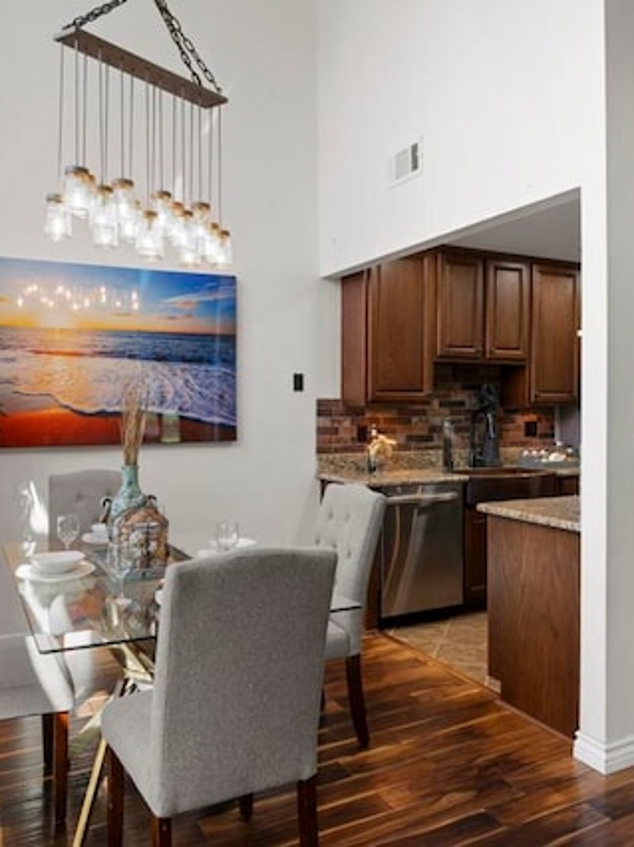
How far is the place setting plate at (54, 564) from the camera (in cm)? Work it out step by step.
Edges: (14, 570), (93, 564)
Real size: about 27.0 cm
Size in the image = sqrt((93 - 14)^2 + (570 - 564)^2) = 79 px
Focal length: about 740 px
Depth = focal length * real size / size in the image = 740 * 27.0 / 79 = 252.9 cm
